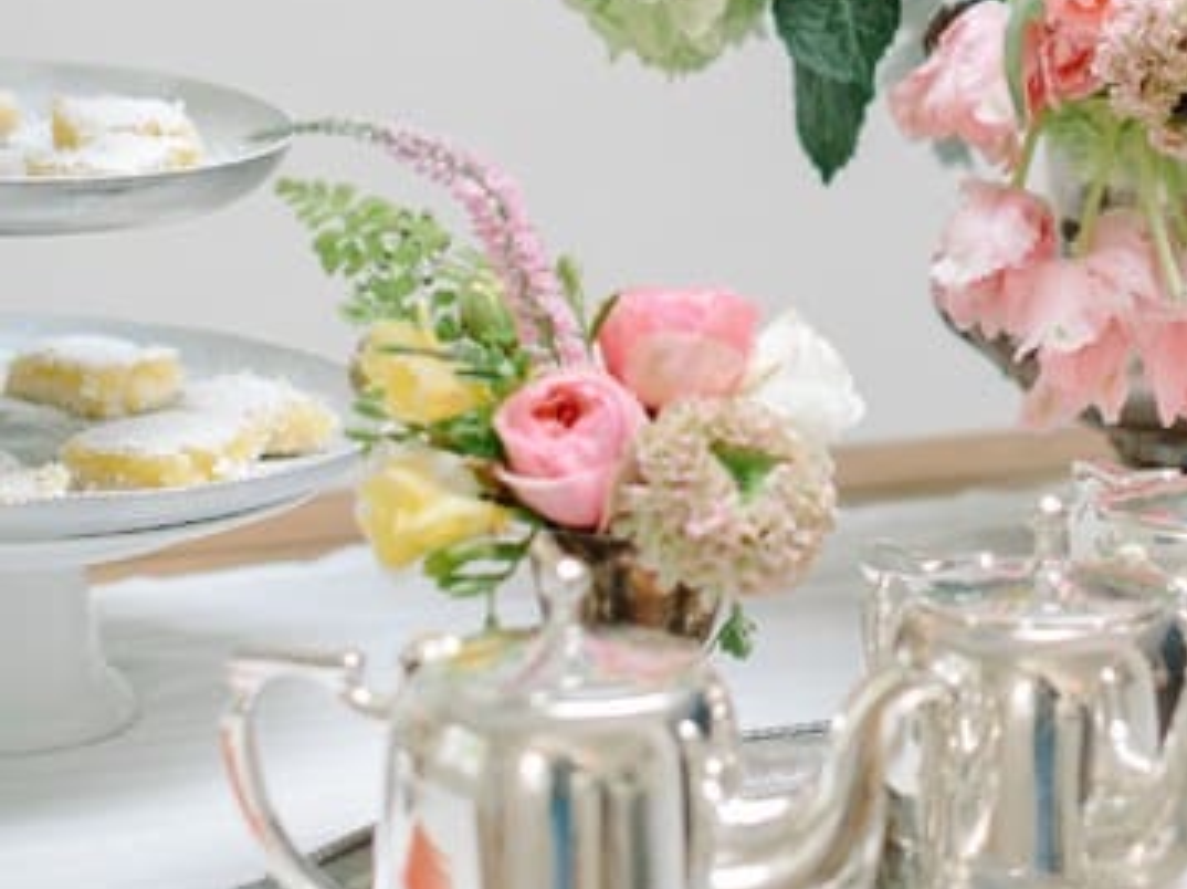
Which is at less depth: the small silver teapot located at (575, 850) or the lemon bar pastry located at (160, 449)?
The small silver teapot

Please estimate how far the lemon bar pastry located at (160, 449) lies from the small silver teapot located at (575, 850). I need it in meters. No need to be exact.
0.45 meters

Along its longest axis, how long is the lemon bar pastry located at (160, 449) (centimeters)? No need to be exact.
7 centimeters

